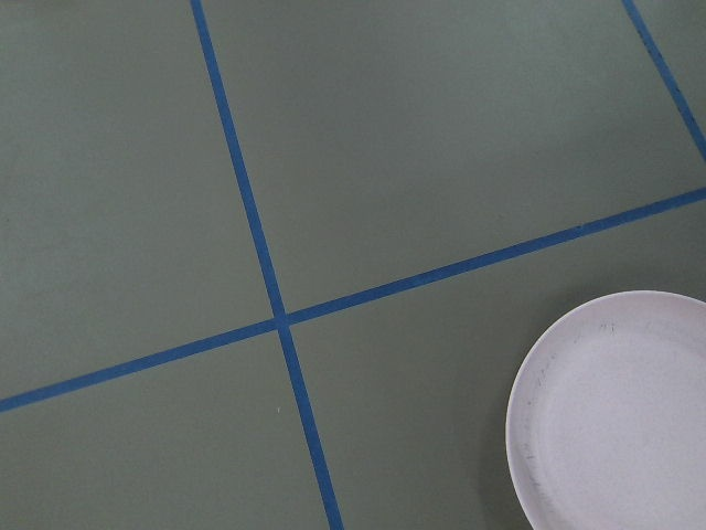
Checking: how far is the spot at (517, 105) from the spot at (435, 141)?
A) 2.0 inches
B) 3.1 inches
B
Find the real distance, not the image one, between the spot at (381, 304) and the spot at (432, 442).
A) 8.1 inches
B) 4.3 inches
B
i need the depth for the spot at (692, 437)
A) 7.4 inches
B) 14.9 inches
C) 29.9 inches
B
